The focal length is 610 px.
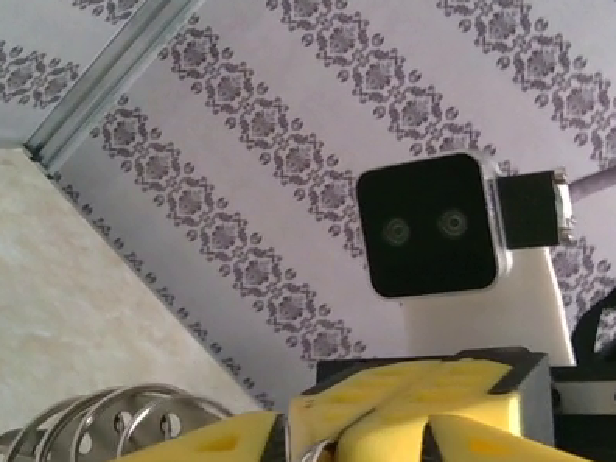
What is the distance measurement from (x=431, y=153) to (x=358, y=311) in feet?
0.667

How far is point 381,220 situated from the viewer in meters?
0.188

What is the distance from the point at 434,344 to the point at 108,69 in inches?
26.07

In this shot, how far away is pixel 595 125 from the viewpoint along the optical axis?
2.110 ft

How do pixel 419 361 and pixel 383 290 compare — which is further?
pixel 383 290

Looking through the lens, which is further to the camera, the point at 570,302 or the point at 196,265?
the point at 196,265

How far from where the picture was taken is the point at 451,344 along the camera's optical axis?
0.619ft

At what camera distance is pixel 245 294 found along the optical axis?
752mm

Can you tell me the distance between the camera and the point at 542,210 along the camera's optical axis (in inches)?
6.87

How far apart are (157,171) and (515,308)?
64.2 cm

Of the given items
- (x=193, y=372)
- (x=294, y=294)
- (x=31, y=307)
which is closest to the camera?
(x=31, y=307)

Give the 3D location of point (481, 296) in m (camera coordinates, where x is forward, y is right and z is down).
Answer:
(0.183, 0.053, 0.020)

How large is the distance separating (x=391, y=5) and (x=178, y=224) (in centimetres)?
36.3

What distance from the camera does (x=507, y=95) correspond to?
0.662 metres

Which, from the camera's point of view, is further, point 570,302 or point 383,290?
point 570,302

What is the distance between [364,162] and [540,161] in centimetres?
19.7

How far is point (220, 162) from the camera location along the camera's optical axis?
74.7 centimetres

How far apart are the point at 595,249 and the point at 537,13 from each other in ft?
0.877

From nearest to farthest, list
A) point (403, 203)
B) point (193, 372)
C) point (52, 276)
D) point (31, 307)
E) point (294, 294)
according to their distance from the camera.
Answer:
point (403, 203) < point (31, 307) < point (52, 276) < point (193, 372) < point (294, 294)

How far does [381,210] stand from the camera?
0.187 m

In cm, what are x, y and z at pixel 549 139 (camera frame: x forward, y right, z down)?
(65.6, 26.7, -10.1)

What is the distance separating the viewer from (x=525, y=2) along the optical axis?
2.127 feet

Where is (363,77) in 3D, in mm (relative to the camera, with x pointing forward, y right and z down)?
(698, 64, -177)
